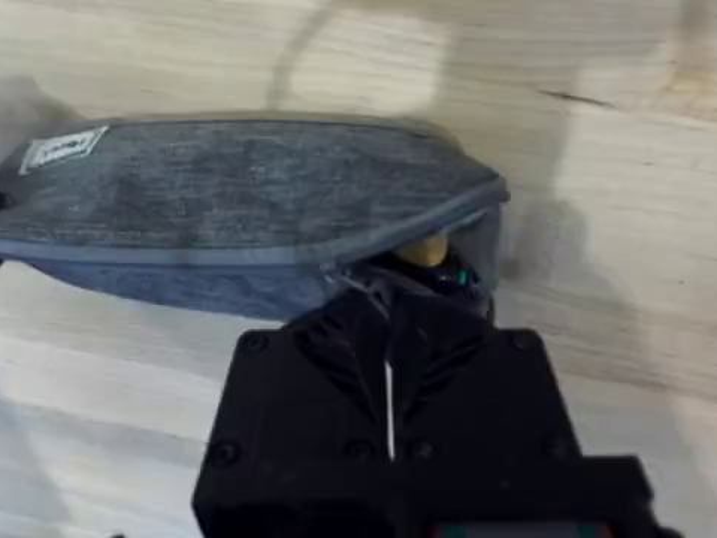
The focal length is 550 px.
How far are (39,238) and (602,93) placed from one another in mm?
232

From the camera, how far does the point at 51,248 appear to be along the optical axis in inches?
7.73

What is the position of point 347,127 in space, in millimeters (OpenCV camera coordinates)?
(-5, -59, 230)

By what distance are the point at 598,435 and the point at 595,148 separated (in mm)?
156

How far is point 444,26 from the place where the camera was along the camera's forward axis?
0.770 feet

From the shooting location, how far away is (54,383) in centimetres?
33.7

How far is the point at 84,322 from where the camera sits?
318 mm

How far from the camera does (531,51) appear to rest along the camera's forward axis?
0.763 ft

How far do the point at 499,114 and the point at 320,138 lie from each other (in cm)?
8.3

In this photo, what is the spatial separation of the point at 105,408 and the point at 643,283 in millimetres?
311

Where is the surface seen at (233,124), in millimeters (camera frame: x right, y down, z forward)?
(-53, -62, 237)

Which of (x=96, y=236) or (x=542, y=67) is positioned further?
(x=542, y=67)

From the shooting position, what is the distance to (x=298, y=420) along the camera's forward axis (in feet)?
0.391

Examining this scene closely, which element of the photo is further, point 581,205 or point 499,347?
point 581,205

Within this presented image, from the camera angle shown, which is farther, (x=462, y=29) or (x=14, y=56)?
(x=14, y=56)

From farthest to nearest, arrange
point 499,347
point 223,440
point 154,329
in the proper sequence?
point 154,329 > point 499,347 > point 223,440

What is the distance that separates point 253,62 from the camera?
0.828ft

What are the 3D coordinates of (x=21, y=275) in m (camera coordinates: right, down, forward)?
(-0.187, 0.004, 0.313)

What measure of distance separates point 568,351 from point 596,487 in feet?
0.634

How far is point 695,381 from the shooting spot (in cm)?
27.3

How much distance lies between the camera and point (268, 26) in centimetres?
24.6

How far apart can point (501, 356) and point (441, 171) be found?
3.74 inches

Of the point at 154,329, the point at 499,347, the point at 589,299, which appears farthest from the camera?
the point at 154,329
